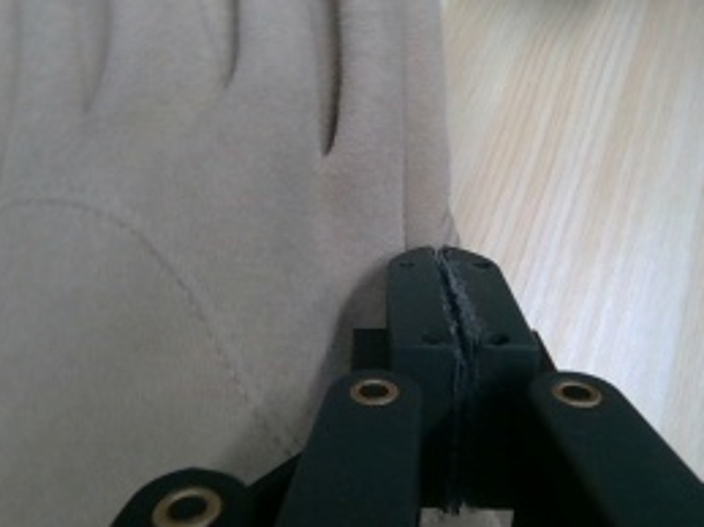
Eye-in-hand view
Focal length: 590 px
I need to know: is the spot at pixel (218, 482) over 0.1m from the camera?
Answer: No.
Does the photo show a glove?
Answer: Yes.
